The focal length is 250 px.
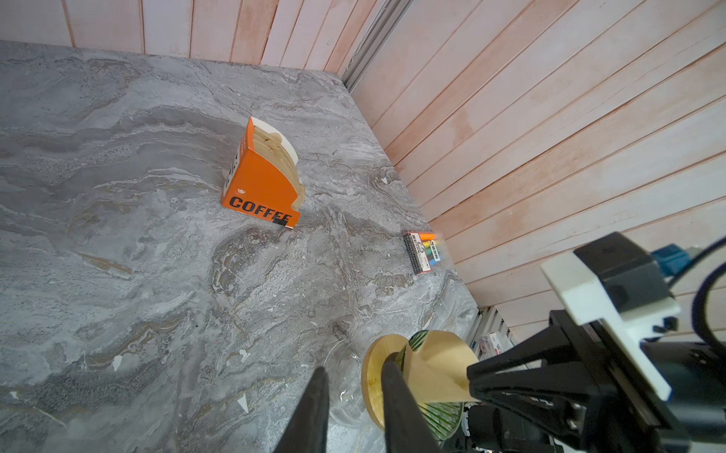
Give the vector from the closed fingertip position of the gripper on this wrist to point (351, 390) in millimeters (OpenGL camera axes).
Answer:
(-6, -169, -285)

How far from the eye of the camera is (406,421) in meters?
0.066

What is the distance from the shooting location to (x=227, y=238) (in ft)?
1.176

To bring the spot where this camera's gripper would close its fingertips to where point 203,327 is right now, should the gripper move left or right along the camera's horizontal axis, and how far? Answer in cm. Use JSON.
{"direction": "left", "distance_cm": 18.0}

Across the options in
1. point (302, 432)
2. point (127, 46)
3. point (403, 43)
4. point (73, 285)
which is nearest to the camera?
point (302, 432)

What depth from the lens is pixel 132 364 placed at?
0.256 metres

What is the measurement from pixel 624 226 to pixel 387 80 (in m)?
0.612

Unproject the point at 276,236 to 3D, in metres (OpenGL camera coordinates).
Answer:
(-0.126, -0.005, -0.405)

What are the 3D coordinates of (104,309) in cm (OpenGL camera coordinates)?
(-25.7, -7.3, -25.9)

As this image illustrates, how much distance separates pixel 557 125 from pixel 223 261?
65.9cm

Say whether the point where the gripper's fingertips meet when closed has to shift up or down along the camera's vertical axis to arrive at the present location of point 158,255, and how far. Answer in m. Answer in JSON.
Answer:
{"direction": "up", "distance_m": 0.026}

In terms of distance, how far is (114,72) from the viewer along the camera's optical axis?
1.161 feet

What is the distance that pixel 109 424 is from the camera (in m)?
0.232

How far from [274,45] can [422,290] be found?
57.3 centimetres

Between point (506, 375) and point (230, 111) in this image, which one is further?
point (230, 111)

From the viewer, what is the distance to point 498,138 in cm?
58.4

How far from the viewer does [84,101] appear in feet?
1.049

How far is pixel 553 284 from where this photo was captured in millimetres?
157

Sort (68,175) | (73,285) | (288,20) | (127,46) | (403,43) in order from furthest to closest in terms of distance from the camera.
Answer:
(403,43) > (288,20) > (127,46) > (68,175) > (73,285)

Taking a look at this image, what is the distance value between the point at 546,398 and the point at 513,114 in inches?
21.52

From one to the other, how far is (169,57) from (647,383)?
0.647 m

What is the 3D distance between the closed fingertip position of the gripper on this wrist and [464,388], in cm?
17.5

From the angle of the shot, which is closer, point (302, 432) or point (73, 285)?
point (302, 432)

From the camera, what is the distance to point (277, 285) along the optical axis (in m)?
0.374

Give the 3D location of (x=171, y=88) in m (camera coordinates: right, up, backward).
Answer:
(-0.286, 0.210, -0.396)

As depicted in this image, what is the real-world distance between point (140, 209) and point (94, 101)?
151 millimetres

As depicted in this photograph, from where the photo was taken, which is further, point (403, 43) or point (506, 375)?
point (403, 43)
